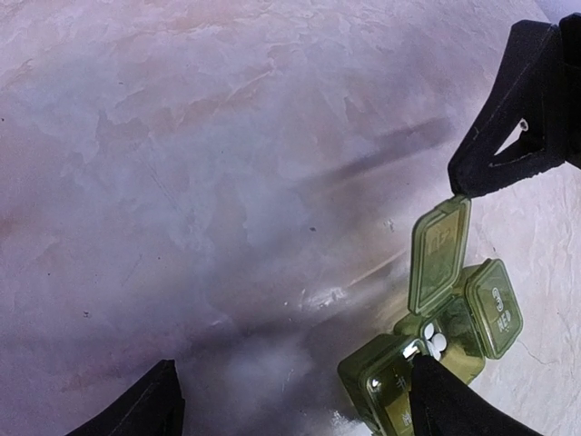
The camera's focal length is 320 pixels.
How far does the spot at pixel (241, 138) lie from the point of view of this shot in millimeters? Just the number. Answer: 125
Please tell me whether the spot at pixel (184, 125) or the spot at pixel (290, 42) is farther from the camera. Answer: spot at pixel (290, 42)
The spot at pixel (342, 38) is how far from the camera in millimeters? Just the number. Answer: 156
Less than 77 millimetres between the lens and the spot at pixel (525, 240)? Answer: no
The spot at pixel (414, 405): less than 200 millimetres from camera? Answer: yes
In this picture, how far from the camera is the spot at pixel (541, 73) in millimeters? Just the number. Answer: 83
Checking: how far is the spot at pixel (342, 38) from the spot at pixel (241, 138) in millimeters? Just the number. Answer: 88
